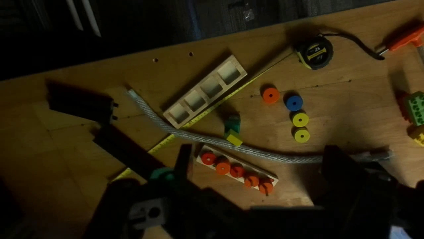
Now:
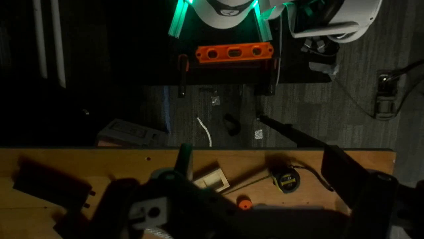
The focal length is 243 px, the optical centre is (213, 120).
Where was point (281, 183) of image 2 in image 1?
[307, 57]
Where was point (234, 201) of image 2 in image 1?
[258, 92]
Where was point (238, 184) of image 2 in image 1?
[257, 71]
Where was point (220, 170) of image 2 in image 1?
[233, 57]
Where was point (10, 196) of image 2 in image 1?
[52, 118]
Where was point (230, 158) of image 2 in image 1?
[243, 41]
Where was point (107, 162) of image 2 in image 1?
[119, 71]
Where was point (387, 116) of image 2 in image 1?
out of view
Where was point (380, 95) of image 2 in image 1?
out of view
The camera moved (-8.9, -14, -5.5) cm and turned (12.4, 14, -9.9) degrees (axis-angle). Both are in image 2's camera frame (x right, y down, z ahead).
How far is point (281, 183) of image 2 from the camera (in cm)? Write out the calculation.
In image 1: (307, 57)
Lens distortion: small
With the camera's turn undone = (307, 57) rotated by (-12.4, -14, 9.9) degrees = (246, 124)
Parallax in y = 124 − 183 = -59 px
Pixels from centre = 124 − 120 = 4 px
Depth = (focal length × move down − pixels from centre × move ahead) ÷ parallax = (243 × (-14) − 4 × (-5.5)) ÷ (-59) = (-3402 − (-22)) ÷ (-59) = -3380 ÷ (-59) = 57.3 cm
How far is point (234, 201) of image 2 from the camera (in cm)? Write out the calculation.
In image 1: (258, 92)
Lens distortion: small
With the camera's turn undone = (258, 92) rotated by (-12.4, -14, 9.9) degrees = (198, 148)
Parallax in y = 148 − 201 = -53 px
Pixels from centre = 148 − 120 = 28 px
Depth = (focal length × move down − pixels from centre × move ahead) ÷ parallax = (243 × (-14) − 28 × (-5.5)) ÷ (-53) = (-3402 − (-154)) ÷ (-53) = -3248 ÷ (-53) = 61.3 cm
